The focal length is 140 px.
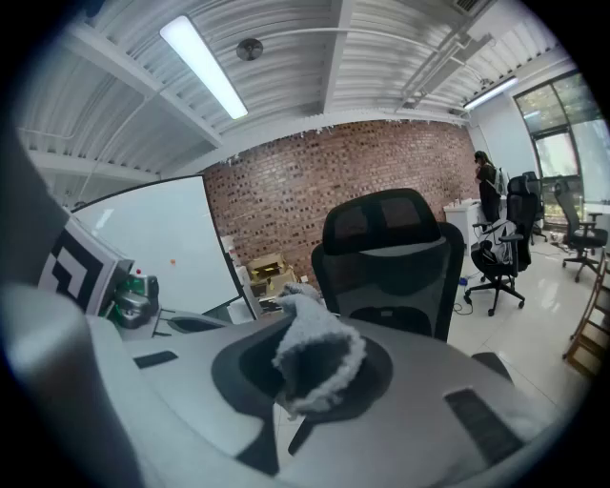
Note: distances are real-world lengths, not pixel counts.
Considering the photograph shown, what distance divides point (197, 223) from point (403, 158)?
8.980ft

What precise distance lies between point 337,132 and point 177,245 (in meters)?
2.328

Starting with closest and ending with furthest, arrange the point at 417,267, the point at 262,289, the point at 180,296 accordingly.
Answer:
the point at 417,267
the point at 180,296
the point at 262,289

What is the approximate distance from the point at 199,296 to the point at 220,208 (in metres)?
1.601

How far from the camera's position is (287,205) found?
1.923 metres

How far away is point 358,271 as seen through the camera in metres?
0.379

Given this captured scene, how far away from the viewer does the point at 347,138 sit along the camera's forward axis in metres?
1.816

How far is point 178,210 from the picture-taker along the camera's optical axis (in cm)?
67.1

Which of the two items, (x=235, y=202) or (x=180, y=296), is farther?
(x=235, y=202)

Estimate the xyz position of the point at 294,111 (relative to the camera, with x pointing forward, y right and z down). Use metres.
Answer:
(1.740, -0.175, -1.978)

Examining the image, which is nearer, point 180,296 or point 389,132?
point 180,296

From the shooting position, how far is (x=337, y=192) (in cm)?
190.3

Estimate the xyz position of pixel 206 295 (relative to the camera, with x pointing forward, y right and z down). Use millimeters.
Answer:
(736, -600, 335)

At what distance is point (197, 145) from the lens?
5.853 feet

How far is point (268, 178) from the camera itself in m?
1.885

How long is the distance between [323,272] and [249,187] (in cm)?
189.0

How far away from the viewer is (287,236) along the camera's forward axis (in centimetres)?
196.5

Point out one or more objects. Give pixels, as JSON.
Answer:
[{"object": "close cloth", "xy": [315, 357]}, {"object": "ceiling tube lamp", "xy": [204, 68]}]
